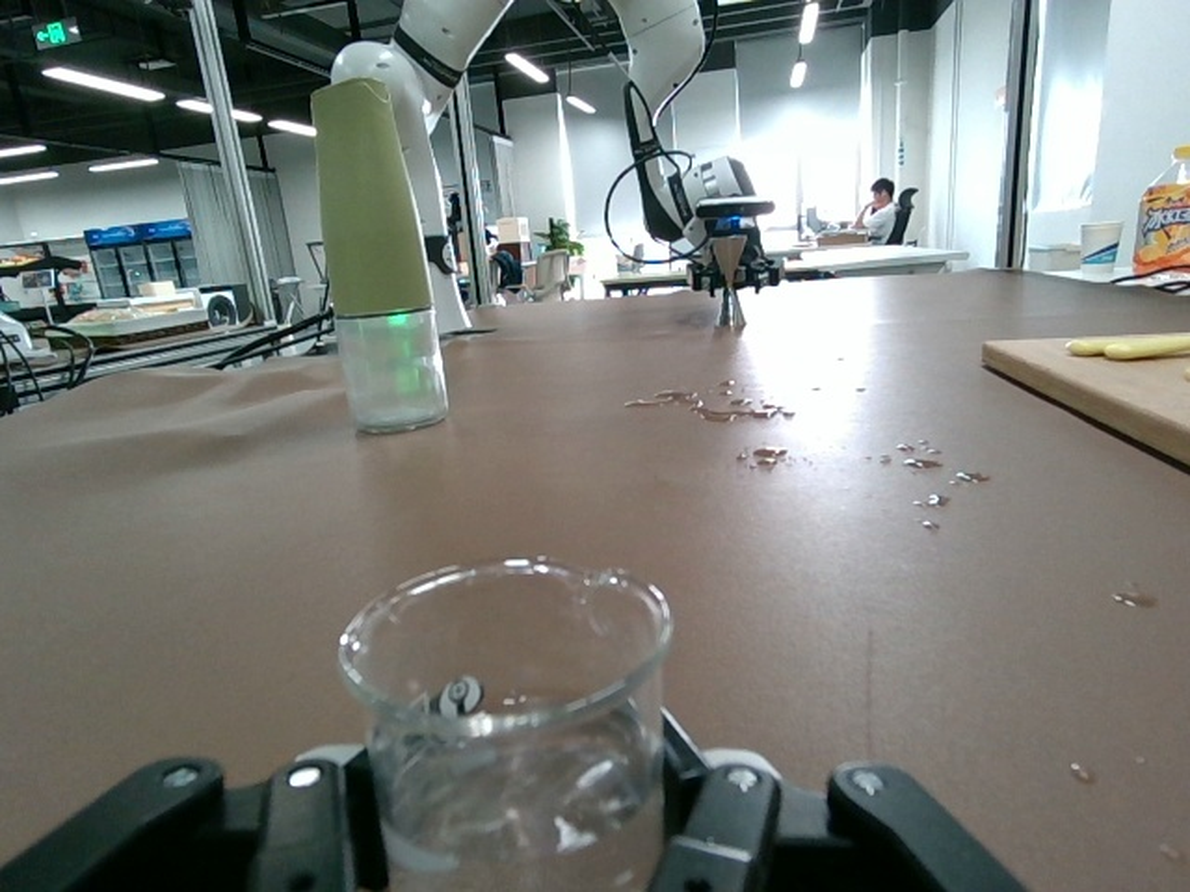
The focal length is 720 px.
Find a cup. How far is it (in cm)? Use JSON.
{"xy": [506, 677], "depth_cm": 16.4}
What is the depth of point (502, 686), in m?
0.16
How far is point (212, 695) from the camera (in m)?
0.20
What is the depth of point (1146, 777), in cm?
14.7
